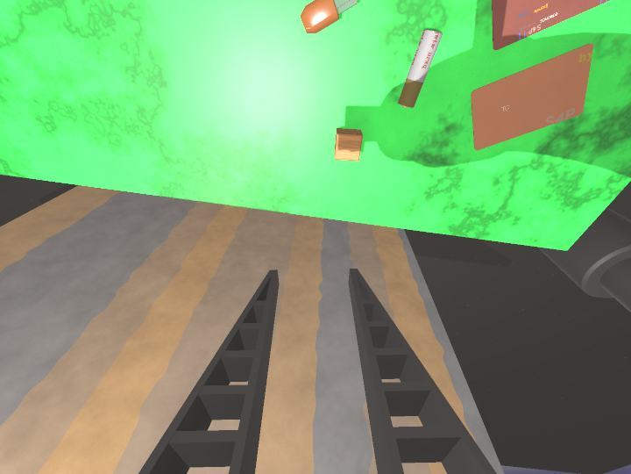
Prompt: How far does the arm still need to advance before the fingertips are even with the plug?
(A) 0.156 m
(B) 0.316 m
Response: A

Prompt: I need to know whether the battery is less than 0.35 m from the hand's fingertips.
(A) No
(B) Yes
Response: B

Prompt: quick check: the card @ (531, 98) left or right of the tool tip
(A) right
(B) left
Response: A

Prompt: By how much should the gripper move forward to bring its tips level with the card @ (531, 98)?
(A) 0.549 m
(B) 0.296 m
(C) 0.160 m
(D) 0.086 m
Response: C

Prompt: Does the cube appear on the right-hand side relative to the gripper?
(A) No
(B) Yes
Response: B

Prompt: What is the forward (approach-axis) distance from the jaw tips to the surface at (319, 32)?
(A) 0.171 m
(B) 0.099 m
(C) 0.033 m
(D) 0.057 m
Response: A

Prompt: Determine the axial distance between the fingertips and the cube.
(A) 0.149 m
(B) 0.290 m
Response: A

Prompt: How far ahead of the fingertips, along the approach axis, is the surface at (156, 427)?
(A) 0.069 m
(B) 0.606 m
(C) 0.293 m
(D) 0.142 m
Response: A

